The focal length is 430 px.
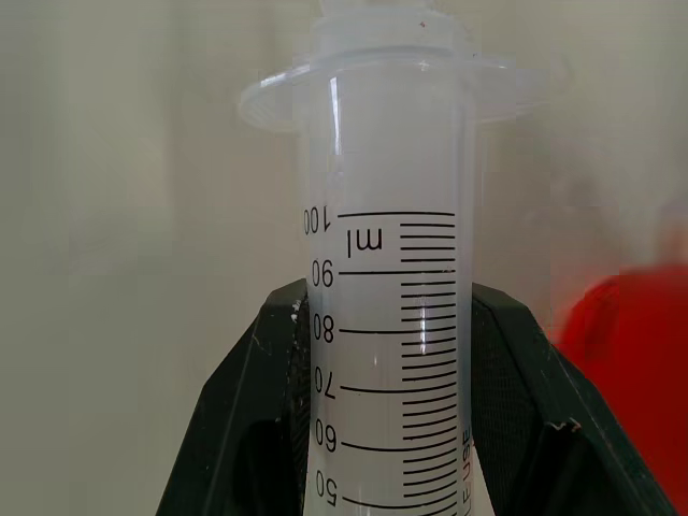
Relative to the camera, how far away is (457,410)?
0.081 metres

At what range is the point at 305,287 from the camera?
0.298 feet

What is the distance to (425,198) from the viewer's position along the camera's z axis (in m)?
0.078

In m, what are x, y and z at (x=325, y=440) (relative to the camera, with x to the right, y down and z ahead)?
(-0.003, 0.036, 0.083)

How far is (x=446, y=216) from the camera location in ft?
0.259

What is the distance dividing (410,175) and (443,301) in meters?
0.024

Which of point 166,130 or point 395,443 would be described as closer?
point 395,443

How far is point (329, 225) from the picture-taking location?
3.20 inches

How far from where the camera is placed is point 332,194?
0.265 feet

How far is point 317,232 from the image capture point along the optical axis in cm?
8.4

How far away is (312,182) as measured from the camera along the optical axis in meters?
0.085

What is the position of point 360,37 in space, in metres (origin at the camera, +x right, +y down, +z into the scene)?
(0.003, -0.042, 0.079)

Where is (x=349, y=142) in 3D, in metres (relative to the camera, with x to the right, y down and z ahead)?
(0.001, -0.022, 0.079)

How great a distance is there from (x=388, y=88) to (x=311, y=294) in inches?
1.66

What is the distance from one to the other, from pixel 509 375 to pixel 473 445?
24 millimetres

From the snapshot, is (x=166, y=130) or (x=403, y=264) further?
(x=166, y=130)

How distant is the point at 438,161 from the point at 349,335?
37 mm

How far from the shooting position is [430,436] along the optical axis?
3.10 inches

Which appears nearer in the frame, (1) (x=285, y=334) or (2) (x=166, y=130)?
(1) (x=285, y=334)

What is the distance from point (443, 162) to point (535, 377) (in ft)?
0.136

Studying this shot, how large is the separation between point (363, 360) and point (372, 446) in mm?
16
